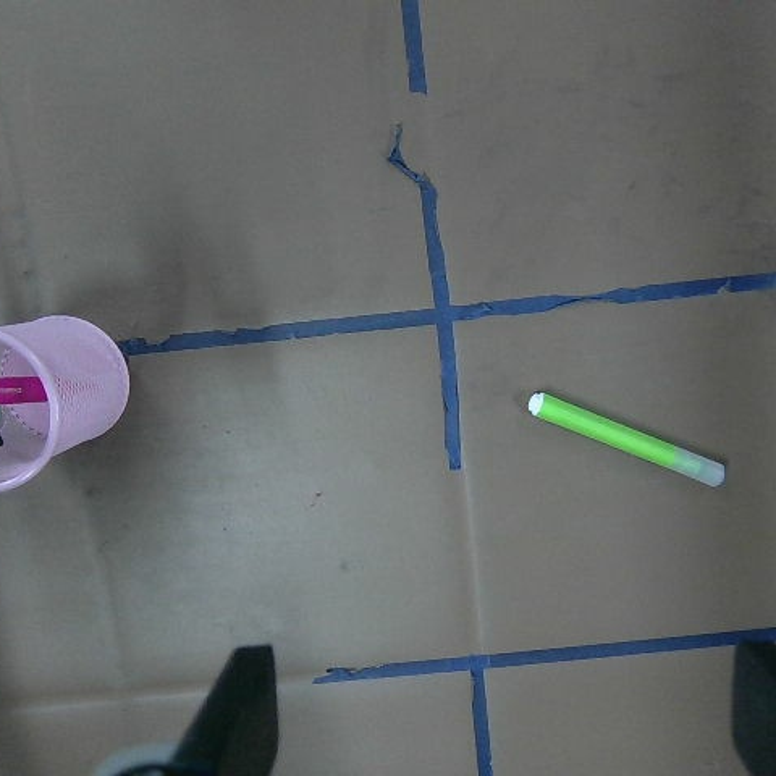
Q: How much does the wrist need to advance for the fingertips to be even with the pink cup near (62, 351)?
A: 26.0 cm
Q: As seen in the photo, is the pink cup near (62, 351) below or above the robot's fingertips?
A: Above
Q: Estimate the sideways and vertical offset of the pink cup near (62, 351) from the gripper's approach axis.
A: Left 22.5 cm / up 5.5 cm
